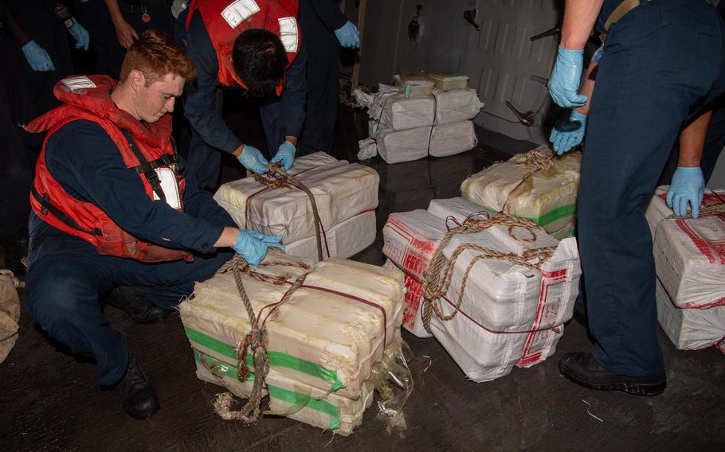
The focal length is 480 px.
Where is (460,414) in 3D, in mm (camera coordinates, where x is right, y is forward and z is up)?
(393, 1953, -762)

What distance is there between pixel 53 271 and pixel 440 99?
3.18m

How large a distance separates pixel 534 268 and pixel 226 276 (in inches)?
47.2

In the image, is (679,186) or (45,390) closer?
(45,390)

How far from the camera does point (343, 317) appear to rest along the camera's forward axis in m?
1.65

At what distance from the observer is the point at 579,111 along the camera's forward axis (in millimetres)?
2445

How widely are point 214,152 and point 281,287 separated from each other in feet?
4.59

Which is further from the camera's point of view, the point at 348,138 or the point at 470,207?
the point at 348,138

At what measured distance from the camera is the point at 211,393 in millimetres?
2006

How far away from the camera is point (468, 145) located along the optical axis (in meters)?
4.43

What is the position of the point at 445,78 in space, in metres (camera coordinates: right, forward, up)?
(0.73, 4.25, 1.29)

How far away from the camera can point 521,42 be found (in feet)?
14.1

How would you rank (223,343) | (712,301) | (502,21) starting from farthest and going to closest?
(502,21), (712,301), (223,343)

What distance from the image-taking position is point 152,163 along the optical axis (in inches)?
75.8

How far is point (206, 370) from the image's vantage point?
1975 mm

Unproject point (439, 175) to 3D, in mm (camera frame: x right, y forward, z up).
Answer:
(633, 3990, 416)

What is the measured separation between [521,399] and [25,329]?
2.31 m

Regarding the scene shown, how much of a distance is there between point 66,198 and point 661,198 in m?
2.74

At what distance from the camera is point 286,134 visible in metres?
3.01

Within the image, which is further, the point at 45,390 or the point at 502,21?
the point at 502,21

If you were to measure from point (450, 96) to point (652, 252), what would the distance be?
263 centimetres

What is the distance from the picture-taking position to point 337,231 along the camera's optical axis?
8.43ft

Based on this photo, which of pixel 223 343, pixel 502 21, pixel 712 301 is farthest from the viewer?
pixel 502 21
